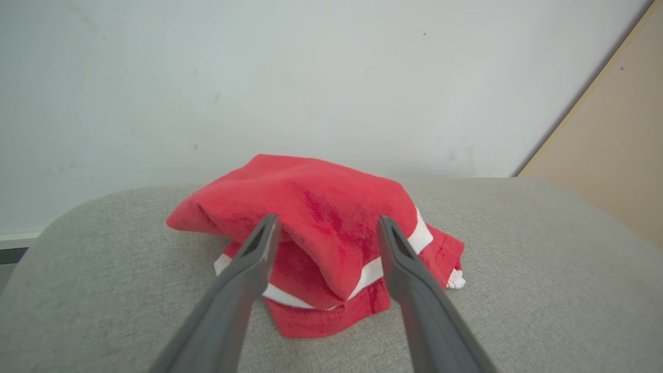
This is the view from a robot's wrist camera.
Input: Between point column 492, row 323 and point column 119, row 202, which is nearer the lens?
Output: Point column 492, row 323
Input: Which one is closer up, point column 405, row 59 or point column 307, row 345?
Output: Point column 307, row 345
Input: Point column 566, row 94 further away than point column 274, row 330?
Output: Yes
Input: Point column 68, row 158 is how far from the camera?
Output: 0.369 metres
